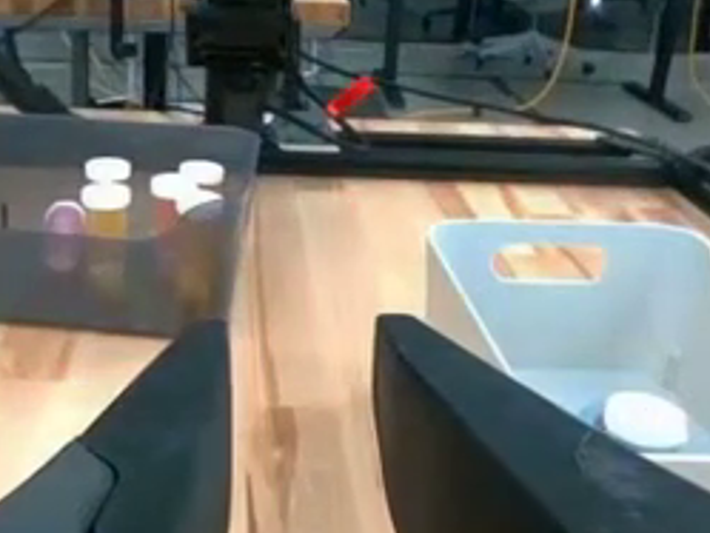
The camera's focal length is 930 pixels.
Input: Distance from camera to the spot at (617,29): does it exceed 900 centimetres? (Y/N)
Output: N
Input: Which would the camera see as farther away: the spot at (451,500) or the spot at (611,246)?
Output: the spot at (611,246)
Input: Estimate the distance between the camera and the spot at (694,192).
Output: around 76.5 centimetres
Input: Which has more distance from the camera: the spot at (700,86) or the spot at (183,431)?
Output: the spot at (700,86)
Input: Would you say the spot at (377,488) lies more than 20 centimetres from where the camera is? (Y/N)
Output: Y
